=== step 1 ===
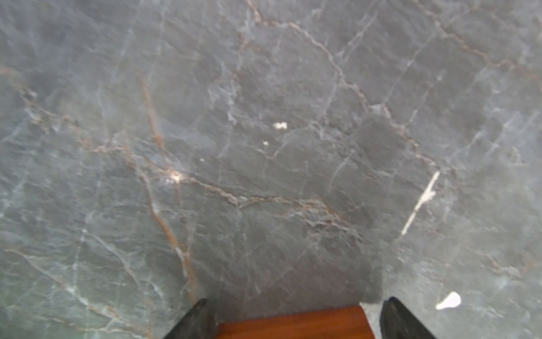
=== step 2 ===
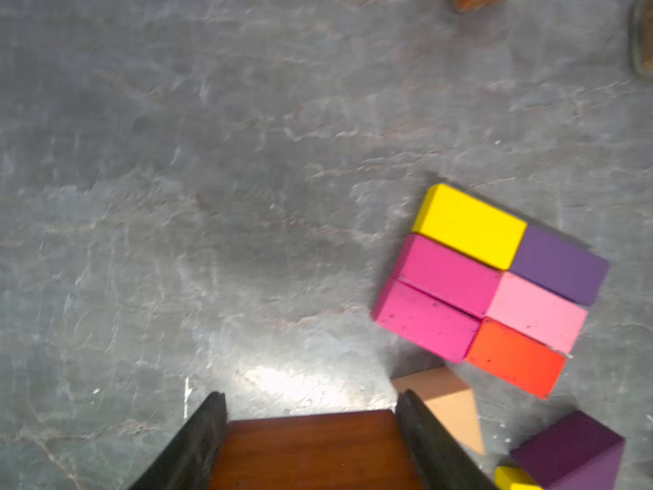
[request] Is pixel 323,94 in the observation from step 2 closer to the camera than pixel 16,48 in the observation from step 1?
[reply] No
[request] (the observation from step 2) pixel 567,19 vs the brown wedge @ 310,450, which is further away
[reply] pixel 567,19
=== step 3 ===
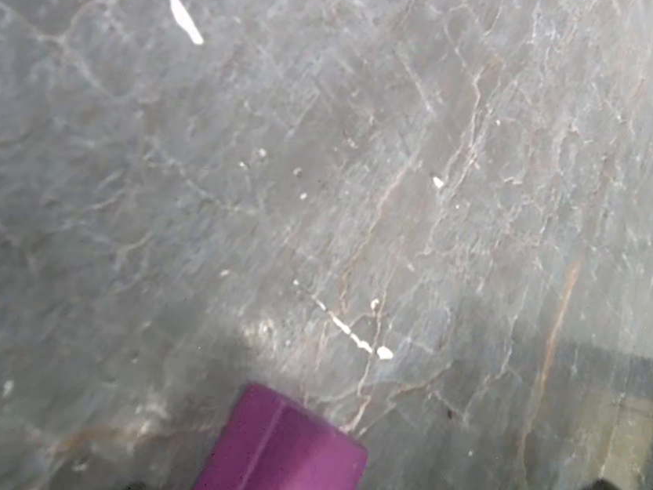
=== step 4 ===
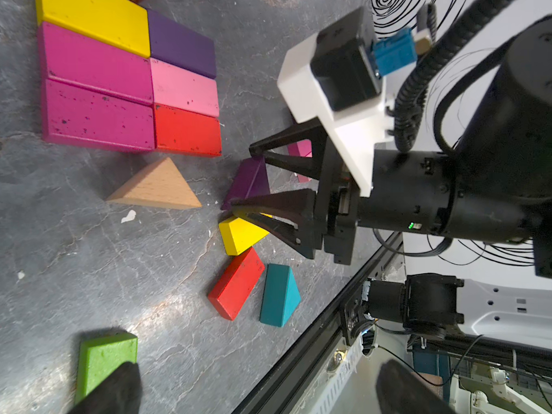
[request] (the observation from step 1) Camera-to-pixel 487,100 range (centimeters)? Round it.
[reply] 8
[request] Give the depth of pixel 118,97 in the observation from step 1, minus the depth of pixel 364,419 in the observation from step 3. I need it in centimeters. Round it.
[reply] -5
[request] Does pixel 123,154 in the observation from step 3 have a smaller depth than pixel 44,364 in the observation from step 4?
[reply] Yes
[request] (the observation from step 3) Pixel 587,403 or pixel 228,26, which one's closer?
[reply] pixel 228,26
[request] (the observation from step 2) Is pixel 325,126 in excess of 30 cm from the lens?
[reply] No
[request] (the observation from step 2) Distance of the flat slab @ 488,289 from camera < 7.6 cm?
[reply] No
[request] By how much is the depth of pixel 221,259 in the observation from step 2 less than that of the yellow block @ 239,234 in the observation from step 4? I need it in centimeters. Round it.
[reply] 7
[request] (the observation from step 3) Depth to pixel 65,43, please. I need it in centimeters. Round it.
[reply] 9
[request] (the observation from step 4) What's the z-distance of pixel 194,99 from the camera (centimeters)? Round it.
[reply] 21
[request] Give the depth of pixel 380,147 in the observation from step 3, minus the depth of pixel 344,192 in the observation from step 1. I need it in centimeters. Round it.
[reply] 5
